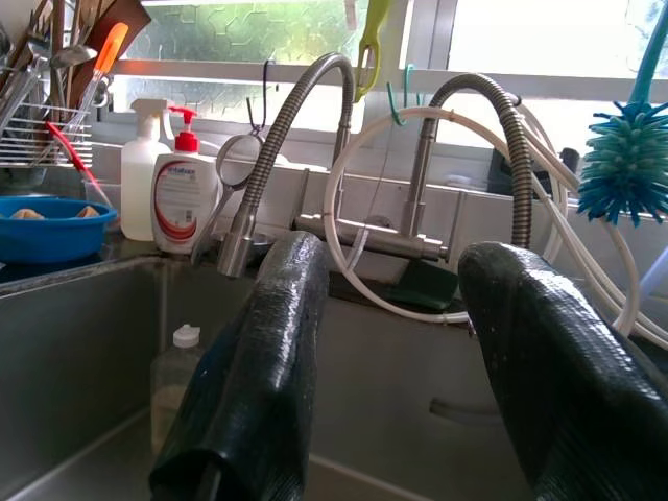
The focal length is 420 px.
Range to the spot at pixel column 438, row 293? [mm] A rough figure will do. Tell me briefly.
Looks like 466 millimetres.

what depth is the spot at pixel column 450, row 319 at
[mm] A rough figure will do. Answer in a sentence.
It's roughly 427 millimetres from the lens.

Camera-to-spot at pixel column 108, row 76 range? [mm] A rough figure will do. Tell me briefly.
Close to 631 millimetres.

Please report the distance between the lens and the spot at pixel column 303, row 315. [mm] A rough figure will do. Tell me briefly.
Depth: 67 millimetres.

